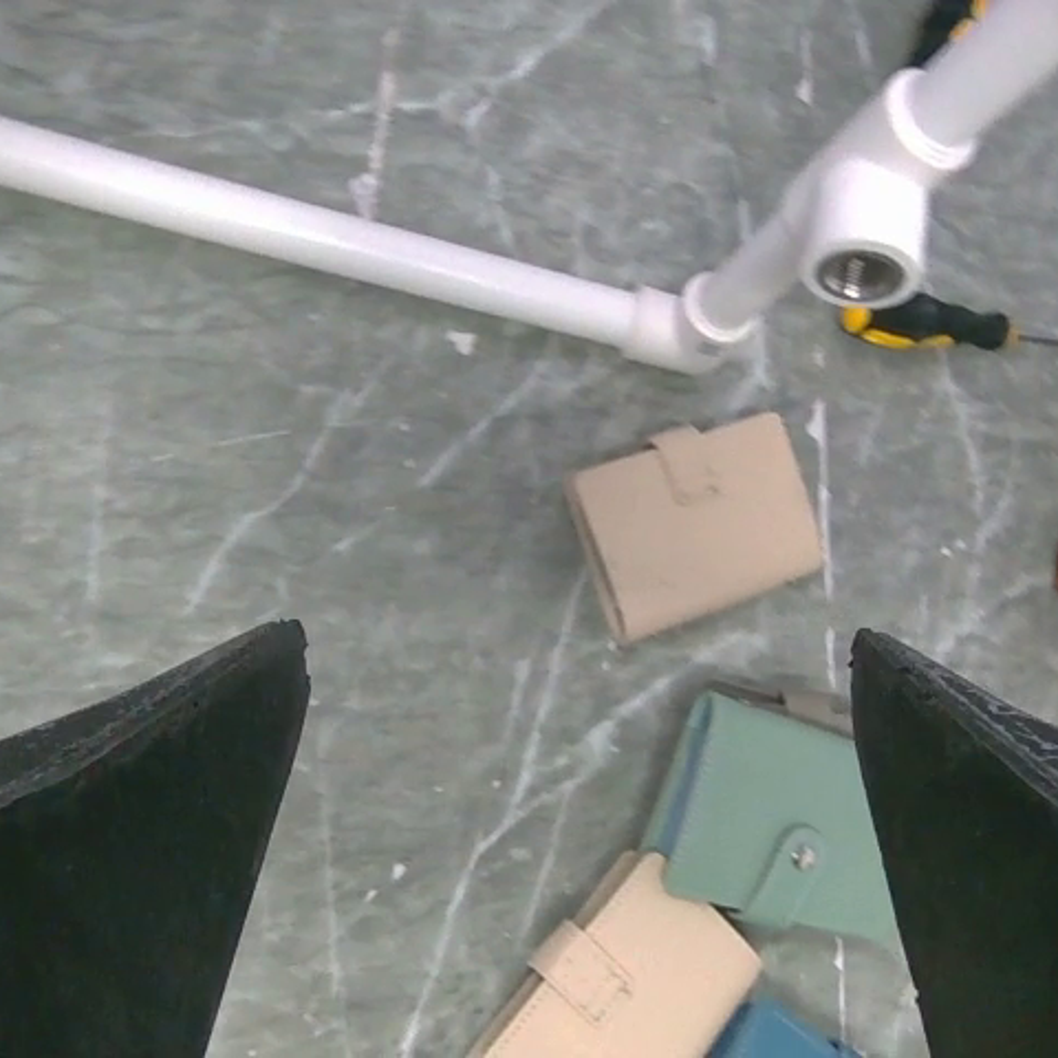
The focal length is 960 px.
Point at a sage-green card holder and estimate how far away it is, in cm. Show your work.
Pixel: (761, 827)
Opposite edges: (764, 927), (806, 720)
Span in the image = √((806 - 764)² + (927 - 720)²) = 211 px
Physical span ≈ 8.3 cm
Depth = focal length · physical span / span in the image = 960 · 8.3 / 211 = 37.8 cm
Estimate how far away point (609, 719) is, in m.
0.40
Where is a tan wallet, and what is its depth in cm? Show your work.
Pixel: (695, 516)
Opposite edges: (662, 432), (726, 606)
Span in the image = √((726 - 662)² + (606 - 432)²) = 185 px
Physical span ≈ 8.0 cm
Depth = focal length · physical span / span in the image = 960 · 8.0 / 185 = 41.5 cm
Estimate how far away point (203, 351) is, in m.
0.38
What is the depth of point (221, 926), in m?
0.12
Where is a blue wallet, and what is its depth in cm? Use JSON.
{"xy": [761, 1015], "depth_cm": 37.5}
